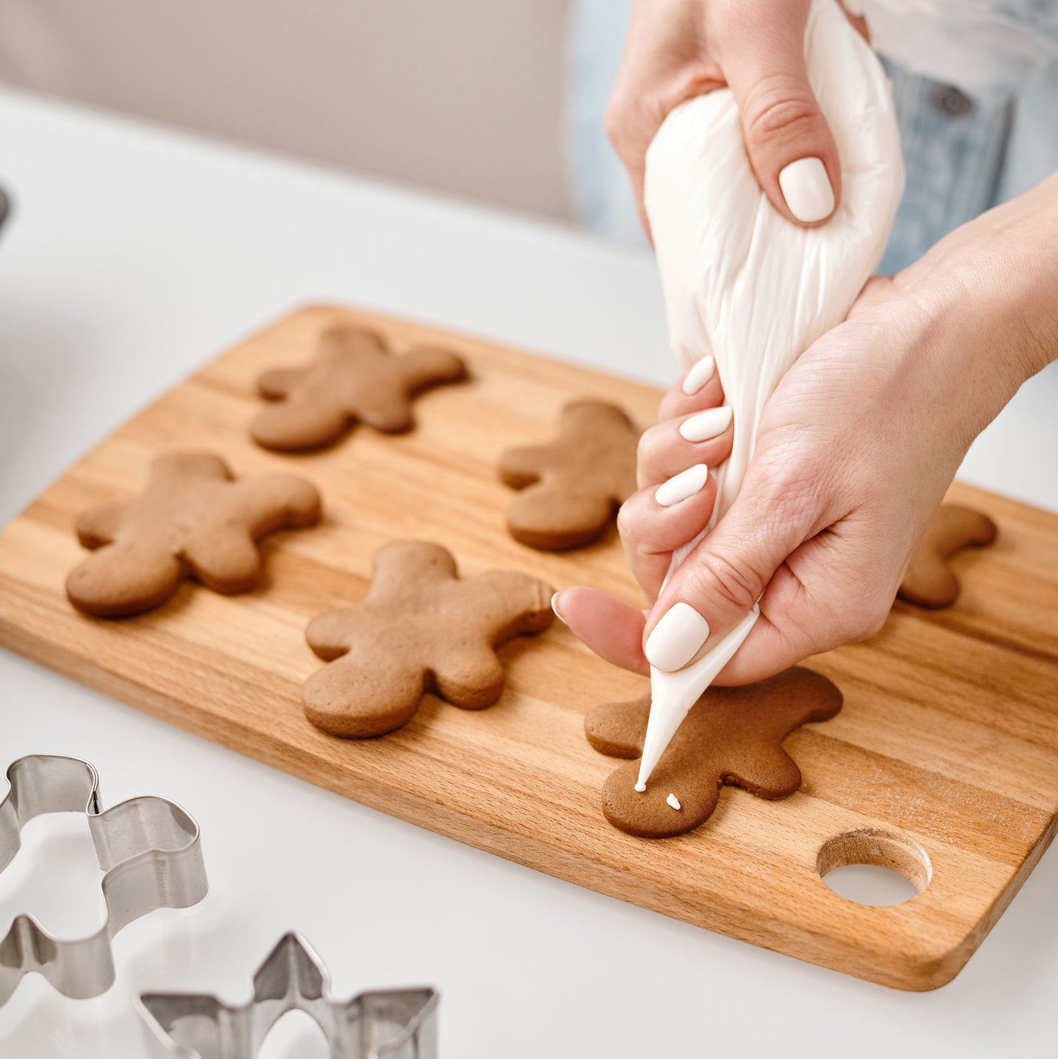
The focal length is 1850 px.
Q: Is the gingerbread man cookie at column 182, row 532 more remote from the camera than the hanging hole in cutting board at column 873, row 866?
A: yes
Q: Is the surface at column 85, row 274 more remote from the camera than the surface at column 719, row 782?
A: yes
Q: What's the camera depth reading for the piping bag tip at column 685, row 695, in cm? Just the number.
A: 48.5
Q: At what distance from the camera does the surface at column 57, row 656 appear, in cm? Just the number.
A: 53.3
